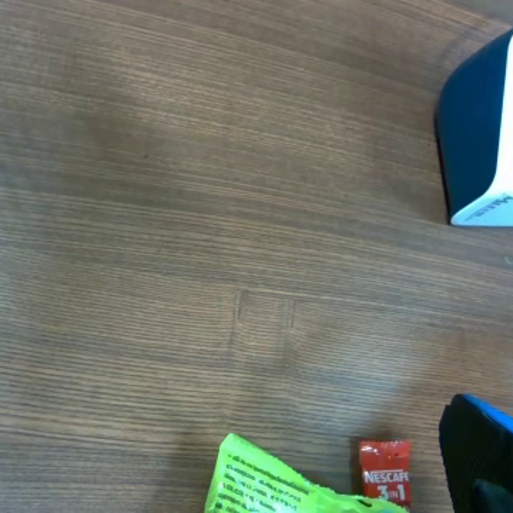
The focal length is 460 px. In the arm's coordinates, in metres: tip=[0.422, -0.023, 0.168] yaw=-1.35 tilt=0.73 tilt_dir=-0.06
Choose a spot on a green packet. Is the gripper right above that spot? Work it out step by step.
Green packet: pixel (258, 485)
Spot straight below the gripper: (135, 388)
Gap right in the picture ≈ 0.065 m
Gap up in the picture ≈ -0.048 m
Picture right, in the arm's axes = (cos(yaw), sin(yaw)) = (cos(-1.35), sin(-1.35)) = (0.219, -0.976)
Picture up, in the arm's axes = (-sin(yaw), cos(yaw)) = (0.976, 0.219)
Move = gap right · picture right + gap up · picture up = 0.065 · (0.219, -0.976) + (-0.048) · (0.976, 0.219) = (-0.033, -0.074) m
New position = tip + move = (0.422, -0.023) + (-0.033, -0.074) = (0.389, -0.097) m
Length of the move = √((-0.033)² + (-0.074)²) = 0.081 m
Lined up (within 0.02 m)? 0.081 ≥ 0.02, so no
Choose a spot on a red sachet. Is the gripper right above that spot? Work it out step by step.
Red sachet: pixel (385, 455)
Spot straight below the gripper: (135, 388)
Gap right in the picture ≈ 0.157 m
Gap up in the picture ≈ -0.039 m
Picture right, in the arm's axes = (cos(yaw), sin(yaw)) = (cos(-1.35), sin(-1.35)) = (0.219, -0.976)
Picture up, in the arm's axes = (-sin(yaw), cos(yaw)) = (0.976, 0.219)
Move = gap right · picture right + gap up · picture up = 0.157 · (0.219, -0.976) + (-0.039) · (0.976, 0.219) = (-0.004, -0.162) m
New position = tip + move = (0.422, -0.023) + (-0.004, -0.162) = (0.418, -0.185) m
Length of the move = √((-0.004)² + (-0.162)²) = 0.162 m
Lined up (within 0.02 m)? 0.162 ≥ 0.02, so no
